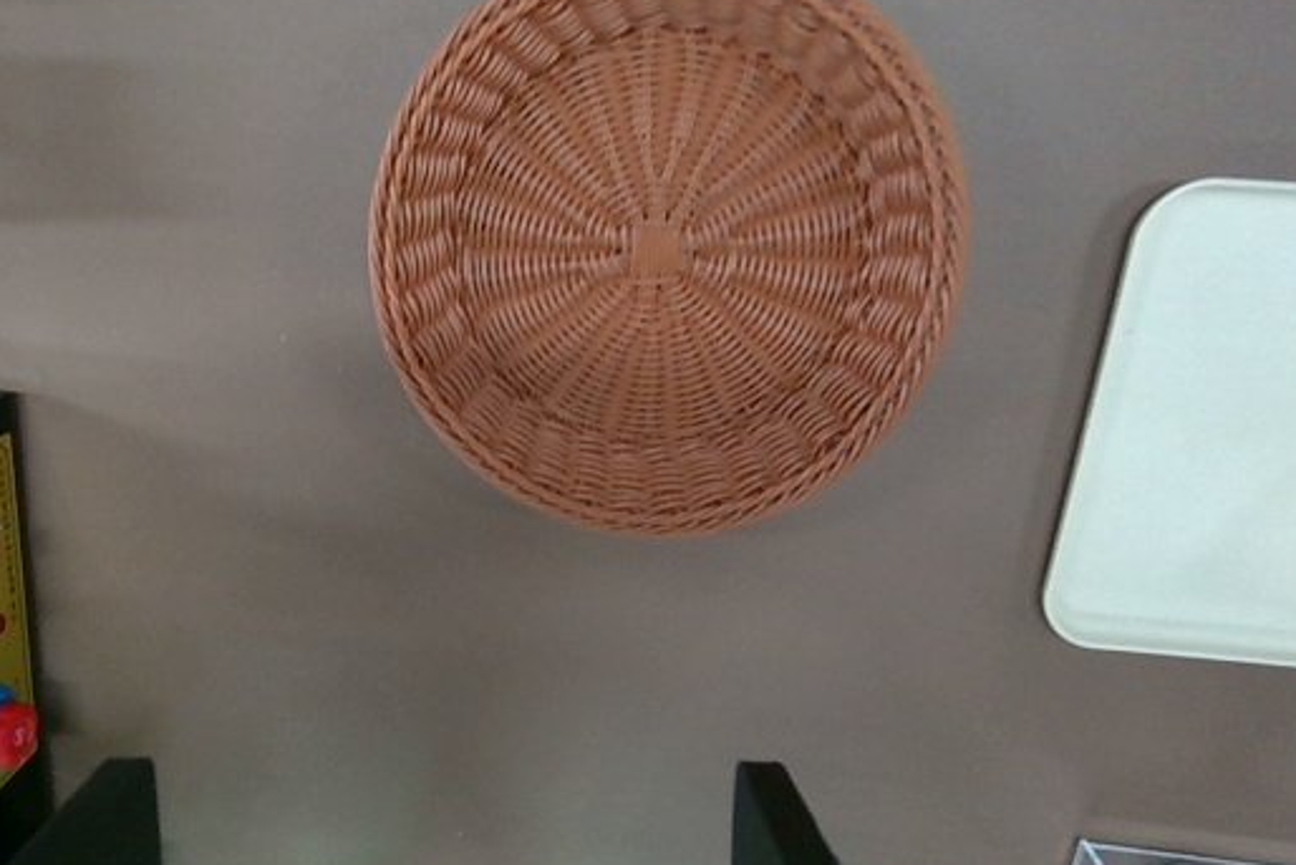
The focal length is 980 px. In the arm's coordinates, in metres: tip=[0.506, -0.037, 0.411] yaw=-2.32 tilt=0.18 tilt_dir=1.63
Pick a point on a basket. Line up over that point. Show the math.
Basket: pixel (666, 235)
Spot straight below the gripper: (587, 346)
Gap right in the image ≈ 0.042 m
Gap up in the image ≈ 0.061 m
Image right, in the arm's axes = (cos(yaw), sin(yaw)) = (cos(-2.32), sin(-2.32)) = (-0.681, -0.732)
Image up, in the arm's axes = (-sin(yaw), cos(yaw)) = (0.732, -0.681)
Move = gap right × image right + gap up × image up = 0.042 × (-0.681, -0.732) + 0.061 × (0.732, -0.681) = (0.016, -0.072) m
Target = tip + move = (0.506, -0.037) + (0.016, -0.072) = (0.522, -0.109) m
Distance to move = √(0.016² + (-0.072)²) = 0.074 m
Lined up before the move (within 0.02 m)? 0.074 ≥ 0.02, so no
